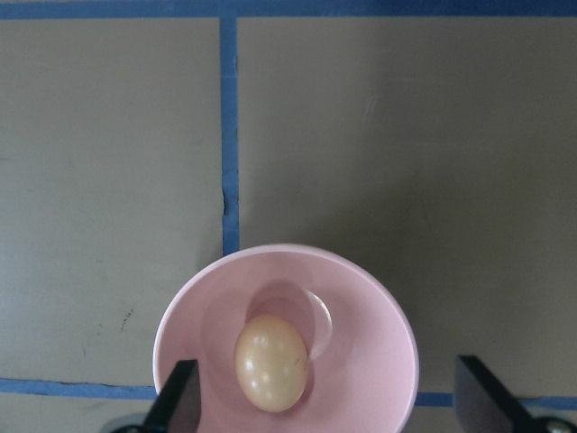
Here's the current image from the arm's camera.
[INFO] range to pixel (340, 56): 23.8 centimeters.
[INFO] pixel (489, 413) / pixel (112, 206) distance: 22.8 centimeters.
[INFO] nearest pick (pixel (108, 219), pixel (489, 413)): Pixel (489, 413).
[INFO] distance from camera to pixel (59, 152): 25.5 centimeters.
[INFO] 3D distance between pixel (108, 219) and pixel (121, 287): 4.5 centimeters.
